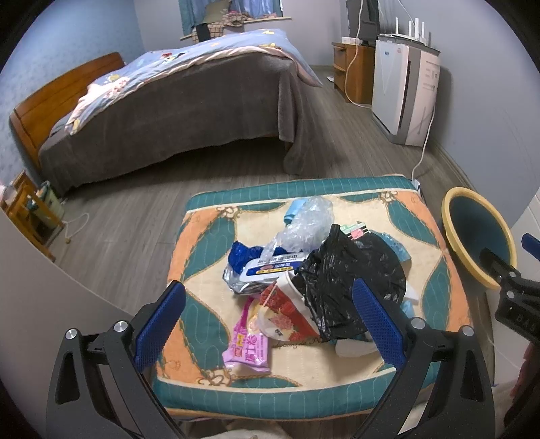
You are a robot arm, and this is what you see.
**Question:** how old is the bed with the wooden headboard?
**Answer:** can't tell from the photo

**Question:** What depth does the camera see the crumpled black plastic bag located at (347, 280) at? No need to be exact.
**Answer:** 21 cm

**Question:** Where along the depth axis is the spot located at (270, 268), counting from the camera? No need to be exact.
**Answer:** 27 cm

**Question:** Which is further off, pixel (316, 259) or pixel (398, 121)?
**Answer:** pixel (398, 121)

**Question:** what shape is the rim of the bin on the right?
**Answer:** The rim is round.

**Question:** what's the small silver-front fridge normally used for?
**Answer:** keeping food and drinks cold

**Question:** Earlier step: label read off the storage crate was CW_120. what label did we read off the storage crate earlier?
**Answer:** The crate label was CW_120.

**Question:** Estimate the distance between the camera and the pink snack wrapper located at (248, 348). No need to be exact.
**Answer:** 23 cm

